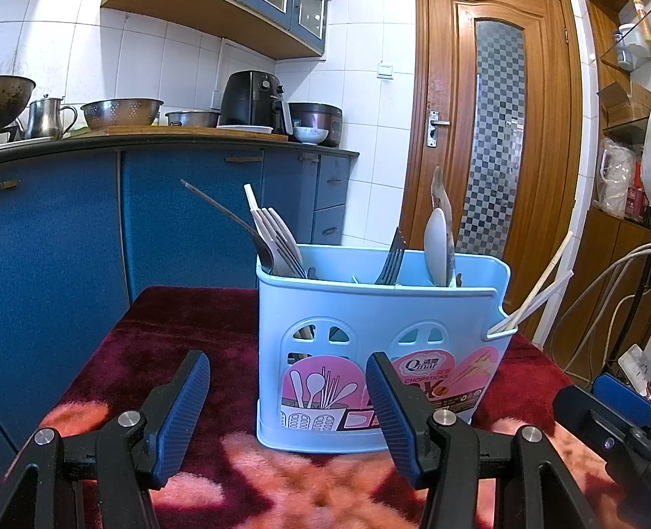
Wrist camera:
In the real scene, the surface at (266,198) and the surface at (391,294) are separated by 0.845 metres, point to point.
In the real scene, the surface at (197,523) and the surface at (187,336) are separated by 0.224 metres, point to point.
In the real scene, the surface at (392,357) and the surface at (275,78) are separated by 1.257 metres, point to point.
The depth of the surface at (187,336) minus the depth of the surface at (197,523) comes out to 0.196 metres.
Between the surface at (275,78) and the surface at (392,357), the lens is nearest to the surface at (392,357).
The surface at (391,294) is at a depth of 0.163 metres.
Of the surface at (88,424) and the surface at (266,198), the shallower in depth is the surface at (88,424).
